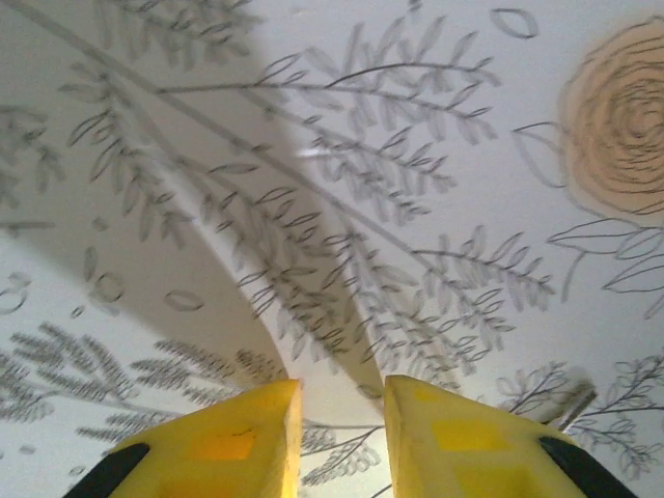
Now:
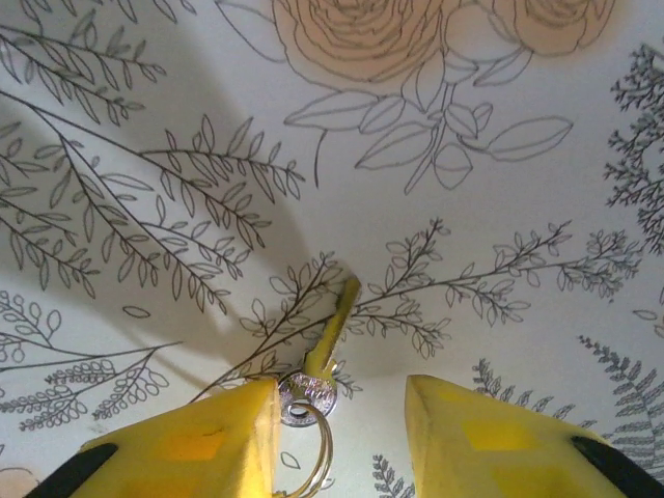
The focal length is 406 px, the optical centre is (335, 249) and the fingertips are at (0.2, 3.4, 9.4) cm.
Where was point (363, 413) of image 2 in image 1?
out of view
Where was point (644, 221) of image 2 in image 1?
out of view
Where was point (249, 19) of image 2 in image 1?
[538, 148]
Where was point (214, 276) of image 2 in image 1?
[448, 370]
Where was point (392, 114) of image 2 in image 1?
[650, 245]
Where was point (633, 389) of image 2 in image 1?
out of view
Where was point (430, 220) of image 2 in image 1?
[662, 347]
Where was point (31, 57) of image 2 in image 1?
[343, 161]
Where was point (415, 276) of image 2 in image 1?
[637, 397]
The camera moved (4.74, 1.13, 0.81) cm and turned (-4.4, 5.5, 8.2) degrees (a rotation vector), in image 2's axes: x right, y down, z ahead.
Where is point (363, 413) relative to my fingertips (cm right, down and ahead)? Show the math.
Same point in image 1: out of view, so can't triangulate
Depth by eye ≈ 10.4 cm
Right of the camera = (x - centre x) × depth / focal length = (363 - 335) × 10.4 / 406 = 0.7 cm
Down from the camera = (y - centre y) × depth / focal length = (413 - 249) × 10.4 / 406 = 4.2 cm
From the fingertips = (right, down, depth) - fingertips = (0.7, 4.2, 10.4) - (0.2, 3.4, 9.4) = (0.5, 0.8, 1.0) cm
Between the fingers? maybe
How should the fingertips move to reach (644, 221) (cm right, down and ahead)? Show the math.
Same point in image 1: out of view, so can't triangulate
Depth by eye ≈ 10.0 cm
Right of the camera = (x - centre x) × depth / focal length = (644 - 335) × 10.0 / 406 = 7.6 cm
Down from the camera = (y - centre y) × depth / focal length = (221 - 249) × 10.0 / 406 = -0.7 cm
From the fingertips = (right, down, depth) - fingertips = (7.6, -0.7, 10.0) - (0.2, 3.4, 9.4) = (7.4, -4.1, 0.6) cm
Between the fingers? no
